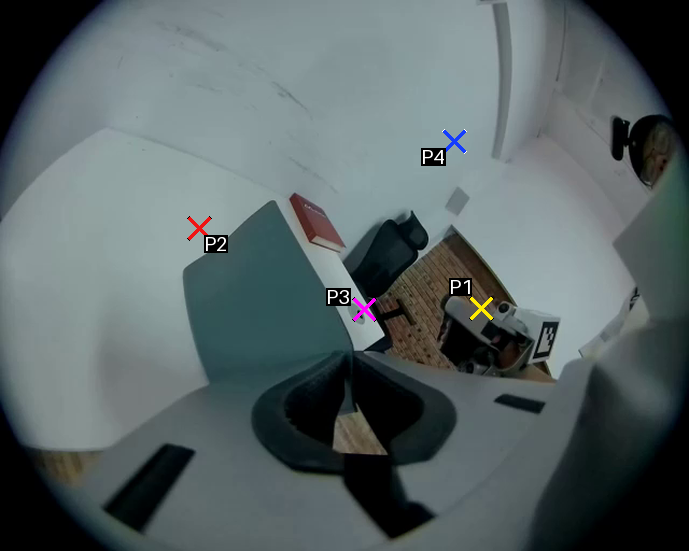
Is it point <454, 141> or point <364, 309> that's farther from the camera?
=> point <454, 141>
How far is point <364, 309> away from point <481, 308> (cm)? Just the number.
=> 137.6
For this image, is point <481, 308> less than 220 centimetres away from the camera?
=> Yes
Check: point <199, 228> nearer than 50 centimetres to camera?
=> Yes
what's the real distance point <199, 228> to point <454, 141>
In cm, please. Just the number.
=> 118.3
